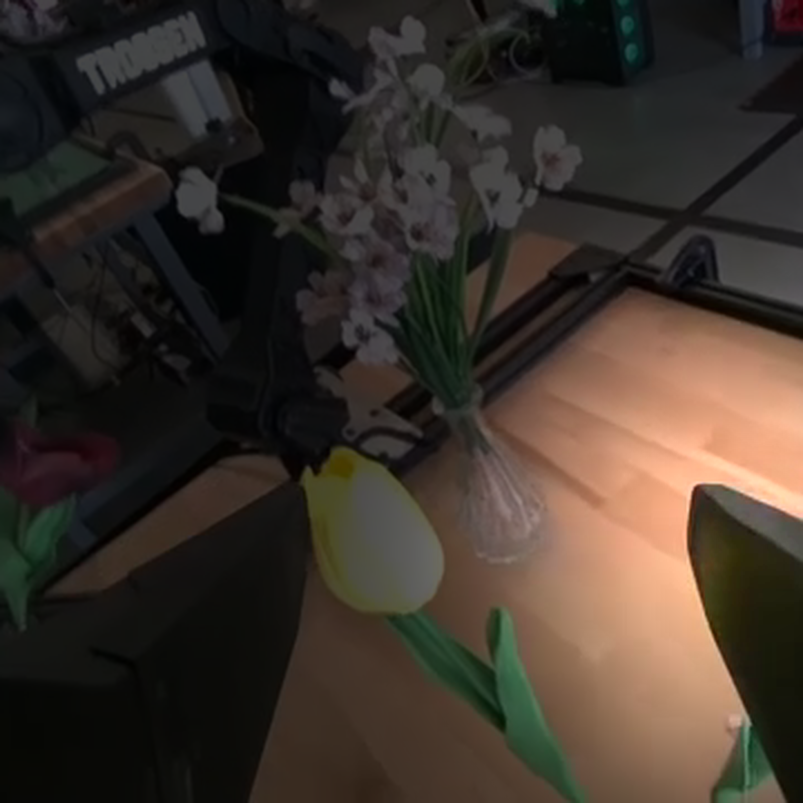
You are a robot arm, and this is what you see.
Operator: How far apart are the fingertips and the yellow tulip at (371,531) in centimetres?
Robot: 8.9
